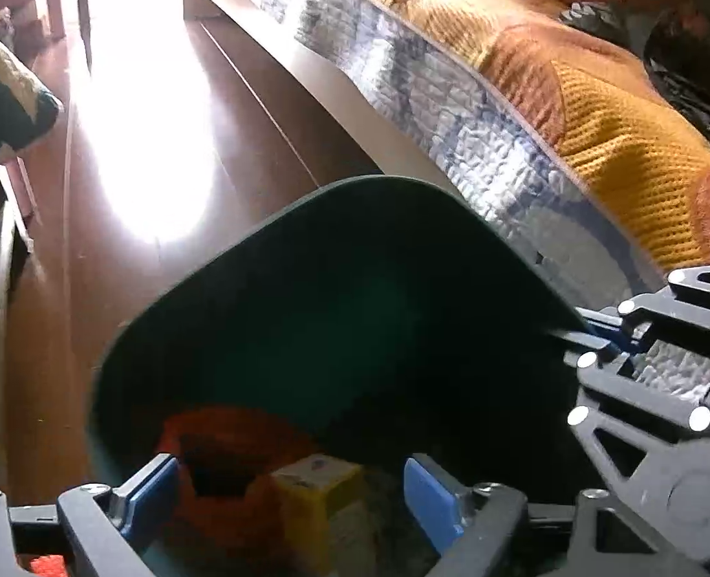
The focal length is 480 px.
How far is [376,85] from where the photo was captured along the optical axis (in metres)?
0.495

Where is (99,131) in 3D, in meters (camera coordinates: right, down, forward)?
(-0.507, -0.338, 0.858)

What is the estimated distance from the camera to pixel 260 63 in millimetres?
1145

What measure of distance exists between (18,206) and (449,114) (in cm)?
62.1

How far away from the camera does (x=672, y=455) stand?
0.115m

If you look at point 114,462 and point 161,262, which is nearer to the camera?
point 114,462

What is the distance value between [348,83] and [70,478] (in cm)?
55.9

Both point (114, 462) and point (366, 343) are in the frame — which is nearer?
point (114, 462)

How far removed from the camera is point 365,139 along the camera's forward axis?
579 mm

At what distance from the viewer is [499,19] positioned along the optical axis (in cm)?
36.6

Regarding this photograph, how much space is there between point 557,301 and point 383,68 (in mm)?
371

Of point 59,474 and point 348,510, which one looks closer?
point 348,510

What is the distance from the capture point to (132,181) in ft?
2.465

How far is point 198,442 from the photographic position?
24.7cm

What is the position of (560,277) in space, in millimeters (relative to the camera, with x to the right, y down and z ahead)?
(151, -11, 333)

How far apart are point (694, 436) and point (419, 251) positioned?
0.175 metres

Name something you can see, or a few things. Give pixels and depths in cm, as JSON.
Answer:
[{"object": "yellow carton", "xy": [321, 499], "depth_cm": 25.7}, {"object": "crumpled orange wrapper", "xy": [227, 453], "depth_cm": 26.2}, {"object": "dark green trash bin", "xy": [363, 185], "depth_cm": 24.1}, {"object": "floor", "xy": [143, 130], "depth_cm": 87.5}]

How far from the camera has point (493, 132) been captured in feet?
1.233
